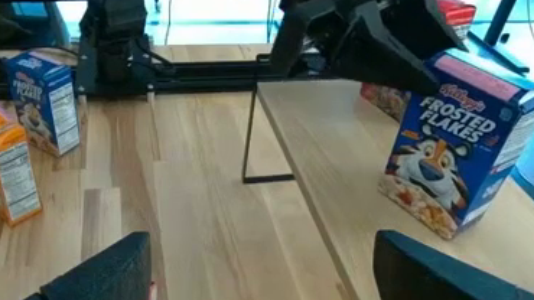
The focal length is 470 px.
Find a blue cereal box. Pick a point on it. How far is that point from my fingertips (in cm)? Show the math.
Where the fingertips would meet: pixel (269, 248), depth ≈ 10.9 cm
Blue cereal box: pixel (466, 130), depth ≈ 32.6 cm
Forward = object depth − fingertip depth = 32.6 − 10.9 = 21.7 cm
Right of the fingertips ≈ 15.9 cm
Down from the fingertips ≈ -4.5 cm
Distance = √(forward² + right² + down²) = √(21.7² + 15.9² + (-4.5)²) = 27.3 cm
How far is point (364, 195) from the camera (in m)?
0.394
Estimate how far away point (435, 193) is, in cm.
35.8
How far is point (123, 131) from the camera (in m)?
0.693
